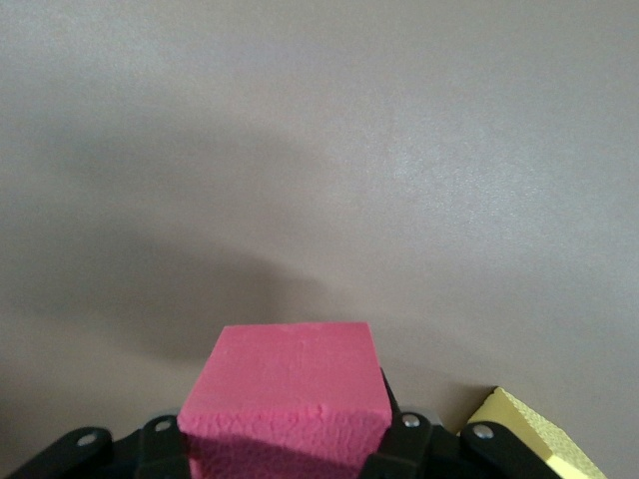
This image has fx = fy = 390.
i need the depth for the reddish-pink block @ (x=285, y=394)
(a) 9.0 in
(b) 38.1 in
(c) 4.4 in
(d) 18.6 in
c
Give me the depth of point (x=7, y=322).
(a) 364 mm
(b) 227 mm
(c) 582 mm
b
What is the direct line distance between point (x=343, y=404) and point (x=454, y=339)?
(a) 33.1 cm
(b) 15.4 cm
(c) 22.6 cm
b
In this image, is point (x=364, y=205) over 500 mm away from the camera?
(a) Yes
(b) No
b
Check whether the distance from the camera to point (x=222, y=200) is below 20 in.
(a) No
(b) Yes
b
